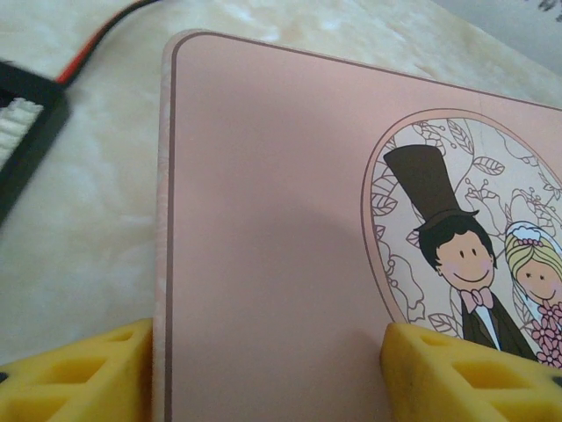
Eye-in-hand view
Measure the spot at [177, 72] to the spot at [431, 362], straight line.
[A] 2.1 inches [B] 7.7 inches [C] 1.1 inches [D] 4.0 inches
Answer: D
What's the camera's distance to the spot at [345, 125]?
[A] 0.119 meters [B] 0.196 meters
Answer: A
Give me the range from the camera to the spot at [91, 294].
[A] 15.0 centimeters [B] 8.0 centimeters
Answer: A
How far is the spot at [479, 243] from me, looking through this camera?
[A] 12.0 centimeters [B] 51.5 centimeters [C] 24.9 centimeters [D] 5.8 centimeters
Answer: A
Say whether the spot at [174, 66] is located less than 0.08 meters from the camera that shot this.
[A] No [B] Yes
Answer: A
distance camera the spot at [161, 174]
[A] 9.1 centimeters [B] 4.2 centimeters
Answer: A
